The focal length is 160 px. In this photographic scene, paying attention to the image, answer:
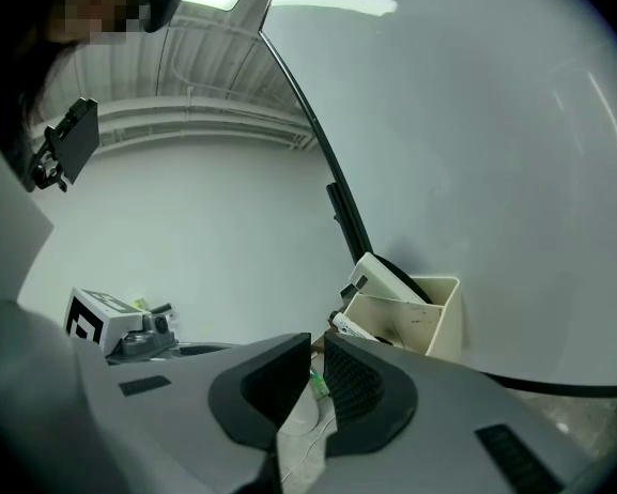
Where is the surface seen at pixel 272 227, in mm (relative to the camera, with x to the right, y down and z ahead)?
(-380, -207, 1669)

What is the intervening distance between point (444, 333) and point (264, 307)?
1.471 metres

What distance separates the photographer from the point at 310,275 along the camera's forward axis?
181.2cm

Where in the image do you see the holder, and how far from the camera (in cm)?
[430, 319], 12.1 cm

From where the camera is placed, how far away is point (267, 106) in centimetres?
141.8

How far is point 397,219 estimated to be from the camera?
0.182 m

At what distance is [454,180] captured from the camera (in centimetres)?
11.0

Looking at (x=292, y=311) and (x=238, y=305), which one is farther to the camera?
(x=292, y=311)

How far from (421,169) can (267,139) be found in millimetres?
2347

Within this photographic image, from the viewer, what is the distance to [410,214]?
165mm

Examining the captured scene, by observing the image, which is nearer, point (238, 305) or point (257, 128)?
point (238, 305)

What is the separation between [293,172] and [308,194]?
35.1cm

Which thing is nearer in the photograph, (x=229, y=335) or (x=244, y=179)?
(x=229, y=335)

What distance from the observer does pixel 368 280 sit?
0.598 ft

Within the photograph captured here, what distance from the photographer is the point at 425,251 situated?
160mm

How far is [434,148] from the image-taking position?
0.116 meters

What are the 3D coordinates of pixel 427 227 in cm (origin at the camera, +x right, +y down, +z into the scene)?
(12.9, -2.3, 15.1)

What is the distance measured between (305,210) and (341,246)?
742mm
